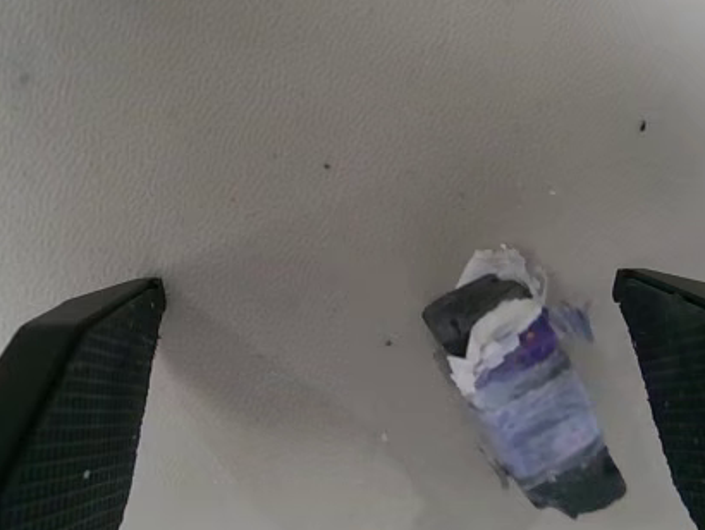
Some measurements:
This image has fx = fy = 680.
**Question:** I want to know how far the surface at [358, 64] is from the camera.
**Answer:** Roughly 9.6 centimetres

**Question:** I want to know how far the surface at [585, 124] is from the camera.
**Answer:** Roughly 10.4 centimetres

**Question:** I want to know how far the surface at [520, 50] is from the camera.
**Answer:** Roughly 9.9 centimetres

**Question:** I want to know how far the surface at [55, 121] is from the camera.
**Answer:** Roughly 9.1 centimetres

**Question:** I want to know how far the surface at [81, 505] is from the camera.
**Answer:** Roughly 7.2 centimetres

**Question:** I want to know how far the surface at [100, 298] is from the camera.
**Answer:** Roughly 8.4 centimetres

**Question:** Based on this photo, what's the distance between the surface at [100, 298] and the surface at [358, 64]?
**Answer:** Roughly 4.8 centimetres

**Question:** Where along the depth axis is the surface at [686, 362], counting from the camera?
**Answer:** Roughly 8.4 centimetres

